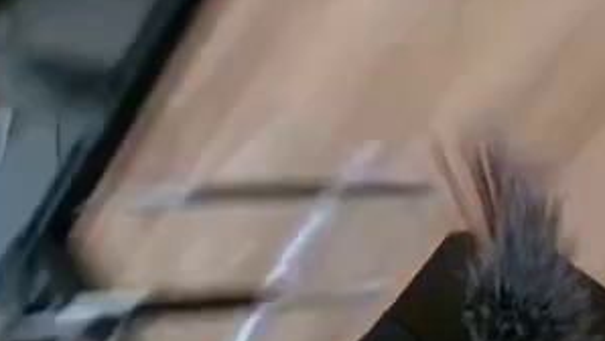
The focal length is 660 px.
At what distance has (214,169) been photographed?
0.402 metres

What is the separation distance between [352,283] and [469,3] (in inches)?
5.82

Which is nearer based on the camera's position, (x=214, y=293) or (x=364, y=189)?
(x=364, y=189)

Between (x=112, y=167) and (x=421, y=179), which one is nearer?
(x=421, y=179)

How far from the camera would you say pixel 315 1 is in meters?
0.364

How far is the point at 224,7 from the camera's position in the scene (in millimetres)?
411

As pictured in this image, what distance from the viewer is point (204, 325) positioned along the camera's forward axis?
39.9cm

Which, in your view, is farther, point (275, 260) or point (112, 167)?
point (112, 167)

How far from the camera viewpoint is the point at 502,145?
28.3 cm

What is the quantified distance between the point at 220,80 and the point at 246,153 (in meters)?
0.051

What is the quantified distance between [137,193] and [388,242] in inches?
7.63

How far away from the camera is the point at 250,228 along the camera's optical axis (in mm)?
381

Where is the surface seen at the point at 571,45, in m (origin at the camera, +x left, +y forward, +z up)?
(-0.115, 0.266, 0.054)

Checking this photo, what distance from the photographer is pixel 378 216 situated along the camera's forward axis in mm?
323

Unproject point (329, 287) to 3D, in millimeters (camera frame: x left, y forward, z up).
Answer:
(-15, 336, -59)

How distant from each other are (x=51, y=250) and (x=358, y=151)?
0.257 meters

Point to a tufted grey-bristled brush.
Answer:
(524, 315)

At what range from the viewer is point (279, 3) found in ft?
1.251
